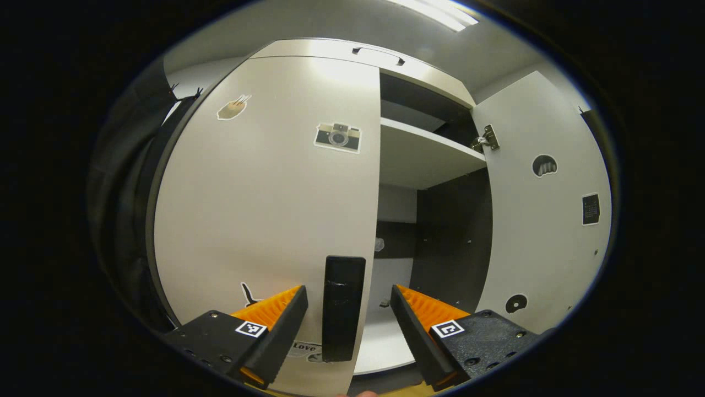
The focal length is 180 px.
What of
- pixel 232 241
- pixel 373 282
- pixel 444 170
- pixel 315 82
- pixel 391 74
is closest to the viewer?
pixel 232 241

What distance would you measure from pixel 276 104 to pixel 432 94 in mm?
305

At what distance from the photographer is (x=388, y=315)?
1.324 ft

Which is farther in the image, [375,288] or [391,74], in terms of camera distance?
[375,288]

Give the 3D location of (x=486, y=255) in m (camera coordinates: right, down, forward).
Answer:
(0.242, 0.108, 0.232)

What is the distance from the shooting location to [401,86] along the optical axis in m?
0.272

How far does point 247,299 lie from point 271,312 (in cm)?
6.8

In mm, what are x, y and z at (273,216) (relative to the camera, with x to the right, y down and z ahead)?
(-72, 16, 153)

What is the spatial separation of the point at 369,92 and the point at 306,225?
0.729ft

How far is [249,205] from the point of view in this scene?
148mm

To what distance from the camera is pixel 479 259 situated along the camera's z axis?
0.809 feet

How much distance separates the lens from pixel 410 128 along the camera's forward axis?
22.4cm

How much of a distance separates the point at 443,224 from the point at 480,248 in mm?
137

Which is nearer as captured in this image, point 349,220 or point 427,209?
point 349,220

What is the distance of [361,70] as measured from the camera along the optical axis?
0.716ft

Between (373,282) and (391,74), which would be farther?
(373,282)

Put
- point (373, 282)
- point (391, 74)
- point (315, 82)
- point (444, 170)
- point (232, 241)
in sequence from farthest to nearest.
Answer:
point (373, 282) → point (444, 170) → point (391, 74) → point (315, 82) → point (232, 241)

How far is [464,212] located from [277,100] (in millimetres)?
402

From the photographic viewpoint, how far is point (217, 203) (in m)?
0.139

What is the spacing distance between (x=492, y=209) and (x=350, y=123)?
28.3 cm

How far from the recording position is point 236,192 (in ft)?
0.479

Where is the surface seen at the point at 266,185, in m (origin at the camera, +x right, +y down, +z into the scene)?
(-0.081, -0.018, 0.155)

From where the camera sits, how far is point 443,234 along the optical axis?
1.243 feet
